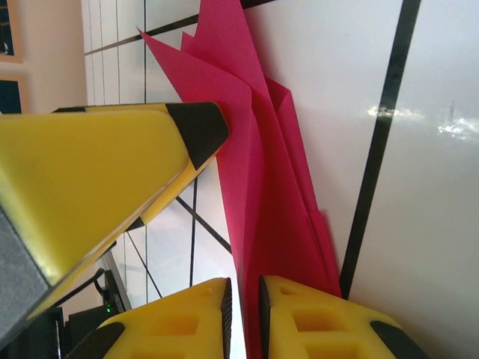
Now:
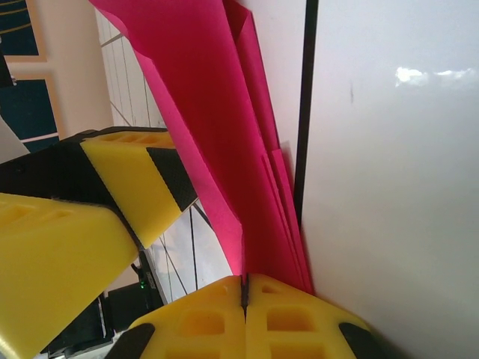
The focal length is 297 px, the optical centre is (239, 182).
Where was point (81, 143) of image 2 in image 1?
hidden
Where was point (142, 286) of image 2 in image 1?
[108, 310]
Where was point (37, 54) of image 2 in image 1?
[12, 54]
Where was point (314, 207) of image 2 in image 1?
[384, 223]
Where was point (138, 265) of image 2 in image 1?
[103, 285]
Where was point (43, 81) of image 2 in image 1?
[16, 83]
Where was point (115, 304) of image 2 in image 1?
[76, 327]
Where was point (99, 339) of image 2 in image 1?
out of view
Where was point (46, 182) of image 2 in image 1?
hidden
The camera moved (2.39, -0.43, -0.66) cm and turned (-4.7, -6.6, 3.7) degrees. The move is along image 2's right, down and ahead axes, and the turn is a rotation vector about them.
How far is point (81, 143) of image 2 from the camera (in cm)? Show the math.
In image 1: hidden, so can't triangulate
Estimated depth ≈ 12.7 cm
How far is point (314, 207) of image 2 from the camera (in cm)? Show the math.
In image 1: (384, 223)
Lens distortion: small
Corrected for the turn = (384, 223) rotated by (4.7, 6.6, -3.7) degrees = (430, 189)
Shift in x = 430 − 314 = 116 px
Pixels from centre = 430 − 239 = 191 px
Depth = (focal length × move right − pixels from centre × move ahead) ÷ shift = (297 × 2.39 − 191 × (-0.66)) ÷ 116 = (709.83 − (-126.06)) ÷ 116 = 835.89 ÷ 116 = 7.2 cm
